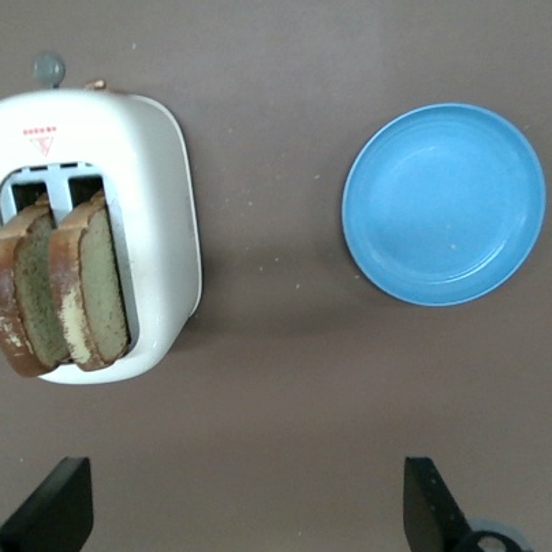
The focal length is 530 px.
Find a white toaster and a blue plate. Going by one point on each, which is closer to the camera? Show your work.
White toaster: at (149, 208), depth ≈ 38.9 cm
Blue plate: at (443, 202), depth ≈ 53.3 cm
Depths: 38.9 < 53.3
Closer to the camera: white toaster
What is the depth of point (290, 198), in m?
0.539
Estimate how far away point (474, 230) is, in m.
0.538
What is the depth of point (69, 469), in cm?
13.9
